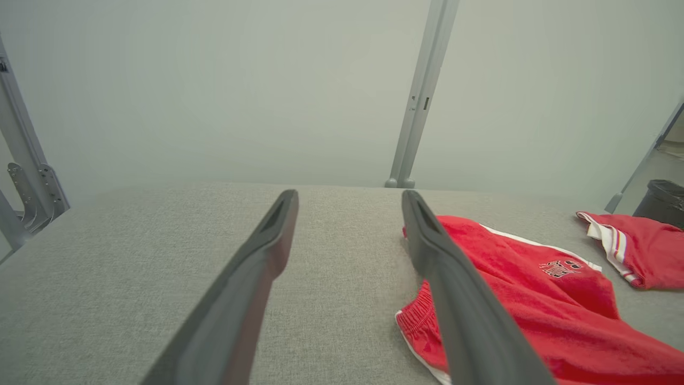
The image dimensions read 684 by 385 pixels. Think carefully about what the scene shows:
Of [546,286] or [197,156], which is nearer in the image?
[546,286]

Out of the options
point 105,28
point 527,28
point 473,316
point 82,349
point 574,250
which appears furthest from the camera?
point 527,28

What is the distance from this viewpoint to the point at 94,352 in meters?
0.20

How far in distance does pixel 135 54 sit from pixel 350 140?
561mm

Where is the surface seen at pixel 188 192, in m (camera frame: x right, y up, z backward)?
(-0.251, -0.016, -0.428)

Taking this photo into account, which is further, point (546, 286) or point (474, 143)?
point (474, 143)

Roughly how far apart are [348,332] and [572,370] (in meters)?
0.20

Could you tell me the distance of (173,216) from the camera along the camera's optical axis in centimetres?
36.3

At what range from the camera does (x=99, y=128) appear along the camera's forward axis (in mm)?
649

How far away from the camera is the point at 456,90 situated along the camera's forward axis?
74.3 centimetres

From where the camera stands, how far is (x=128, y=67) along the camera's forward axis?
594mm

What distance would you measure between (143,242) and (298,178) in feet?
1.66

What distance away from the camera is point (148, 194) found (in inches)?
16.27

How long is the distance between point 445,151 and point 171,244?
30.44 inches

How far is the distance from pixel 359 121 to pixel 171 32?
1.631 ft

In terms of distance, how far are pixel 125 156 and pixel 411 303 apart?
809mm

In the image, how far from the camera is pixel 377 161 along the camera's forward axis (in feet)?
2.66

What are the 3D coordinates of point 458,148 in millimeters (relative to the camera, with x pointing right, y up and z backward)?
(381, 112, -836)

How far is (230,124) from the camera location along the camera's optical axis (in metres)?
0.69

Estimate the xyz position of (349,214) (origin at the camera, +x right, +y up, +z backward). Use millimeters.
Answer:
(15, -49, -410)

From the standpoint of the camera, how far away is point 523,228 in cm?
44.2

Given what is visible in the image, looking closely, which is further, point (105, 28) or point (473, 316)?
point (105, 28)

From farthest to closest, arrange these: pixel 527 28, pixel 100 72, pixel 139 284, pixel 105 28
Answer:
pixel 527 28, pixel 100 72, pixel 105 28, pixel 139 284
